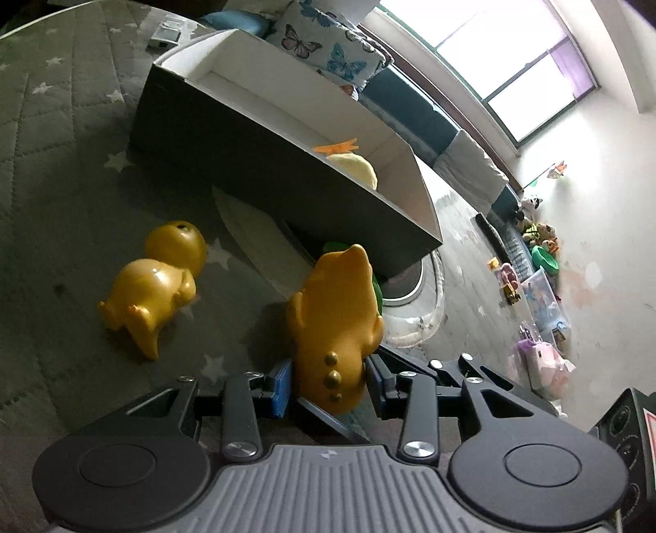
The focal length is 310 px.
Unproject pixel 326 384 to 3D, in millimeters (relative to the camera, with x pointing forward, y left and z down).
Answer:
(138, 2, 43)

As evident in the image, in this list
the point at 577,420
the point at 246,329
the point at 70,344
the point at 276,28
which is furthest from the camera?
the point at 577,420

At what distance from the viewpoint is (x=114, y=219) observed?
0.157 metres

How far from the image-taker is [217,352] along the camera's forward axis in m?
0.166

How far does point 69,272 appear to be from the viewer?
126 mm

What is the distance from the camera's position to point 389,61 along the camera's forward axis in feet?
4.513

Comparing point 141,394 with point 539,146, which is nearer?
point 141,394

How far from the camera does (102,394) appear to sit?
113 millimetres

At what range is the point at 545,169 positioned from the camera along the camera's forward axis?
221.1cm

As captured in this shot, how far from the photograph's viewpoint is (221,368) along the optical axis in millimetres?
163

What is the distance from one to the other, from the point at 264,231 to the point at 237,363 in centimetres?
10.9

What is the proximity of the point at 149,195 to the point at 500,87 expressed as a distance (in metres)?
3.200

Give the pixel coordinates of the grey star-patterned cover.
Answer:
(62, 164)

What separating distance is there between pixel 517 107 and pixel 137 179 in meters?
3.370

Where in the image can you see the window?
(529, 62)

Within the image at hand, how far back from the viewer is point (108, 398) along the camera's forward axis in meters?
0.114

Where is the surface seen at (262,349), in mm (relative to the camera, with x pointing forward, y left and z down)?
(185, 42, 36)

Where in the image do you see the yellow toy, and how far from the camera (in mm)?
[332, 320], 150 mm

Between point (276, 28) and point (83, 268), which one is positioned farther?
point (276, 28)

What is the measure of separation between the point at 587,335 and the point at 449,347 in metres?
2.117
